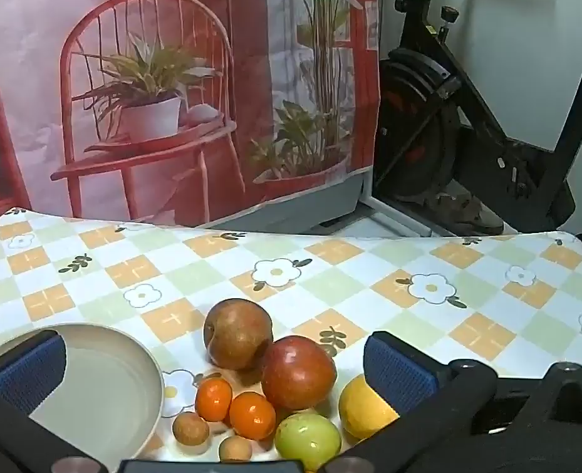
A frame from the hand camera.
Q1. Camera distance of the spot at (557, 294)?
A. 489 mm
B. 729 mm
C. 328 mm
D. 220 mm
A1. A.

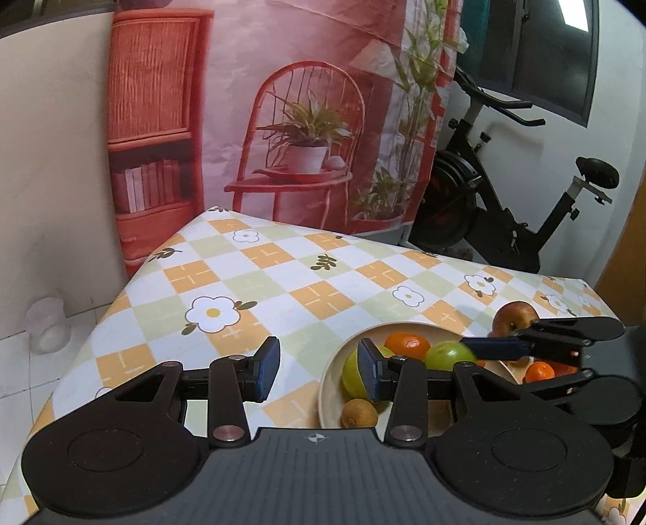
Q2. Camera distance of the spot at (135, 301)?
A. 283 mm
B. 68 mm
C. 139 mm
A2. A.

